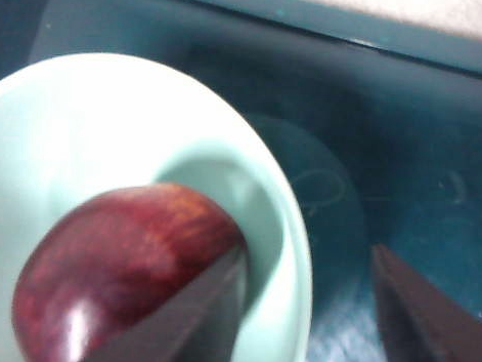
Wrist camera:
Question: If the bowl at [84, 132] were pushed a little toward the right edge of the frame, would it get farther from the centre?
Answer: No.

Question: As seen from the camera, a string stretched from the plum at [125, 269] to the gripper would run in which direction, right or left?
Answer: Right.

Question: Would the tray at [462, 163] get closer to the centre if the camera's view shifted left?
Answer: No.

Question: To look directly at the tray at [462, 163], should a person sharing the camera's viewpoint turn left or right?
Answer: Right.

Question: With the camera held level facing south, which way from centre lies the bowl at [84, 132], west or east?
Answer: East.

